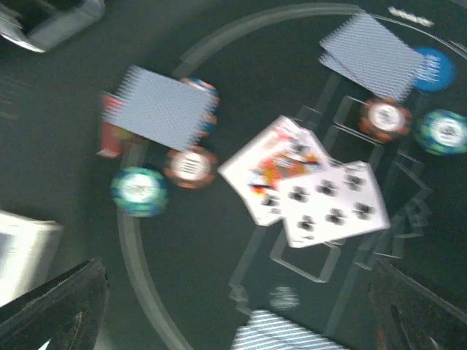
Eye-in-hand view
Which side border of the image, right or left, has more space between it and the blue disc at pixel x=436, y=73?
left
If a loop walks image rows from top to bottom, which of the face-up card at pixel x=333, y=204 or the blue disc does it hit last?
the face-up card
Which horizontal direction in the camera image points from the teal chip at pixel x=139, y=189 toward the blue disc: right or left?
right
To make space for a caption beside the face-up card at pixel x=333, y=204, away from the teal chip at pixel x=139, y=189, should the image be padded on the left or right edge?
right
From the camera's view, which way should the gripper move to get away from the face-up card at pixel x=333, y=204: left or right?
left
